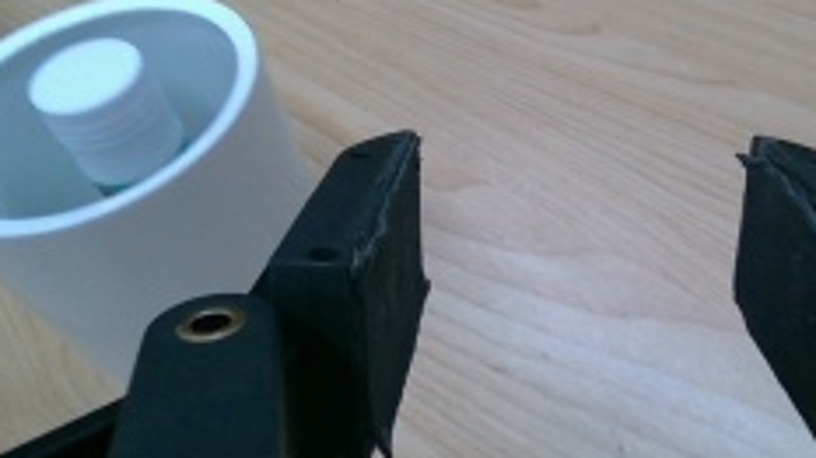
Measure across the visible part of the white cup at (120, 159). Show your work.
Actual span ~ 8.0 cm
Edge pixels: (1, 280), (248, 32)
Apparent span = sqrt((248 - 1)**2 + (280 - 32)**2) = 350 px
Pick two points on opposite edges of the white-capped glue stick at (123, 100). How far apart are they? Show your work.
Actual span ~ 2.6 cm
Edge pixels: (61, 142), (157, 78)
Apparent span = sqrt((157 - 61)**2 + (142 - 78)**2) = 115 px
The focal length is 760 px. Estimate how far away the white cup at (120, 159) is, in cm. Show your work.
Distance = focal length * actual span / apparent span = 760 * 8.0 / 350 = 17.4 cm
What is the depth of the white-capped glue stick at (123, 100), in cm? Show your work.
Distance = focal length * actual span / apparent span = 760 * 2.6 / 115 = 17.2 cm
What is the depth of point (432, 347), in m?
0.24
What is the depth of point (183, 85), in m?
0.23
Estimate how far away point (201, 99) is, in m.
0.23
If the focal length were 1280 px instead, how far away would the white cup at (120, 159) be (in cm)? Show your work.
Distance = focal length * actual span / apparent span = 1280 * 8.0 / 350 = 29.3 cm
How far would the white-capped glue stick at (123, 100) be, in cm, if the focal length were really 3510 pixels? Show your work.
Distance = focal length * actual span / apparent span = 3510 * 2.6 / 115 = 79.4 cm
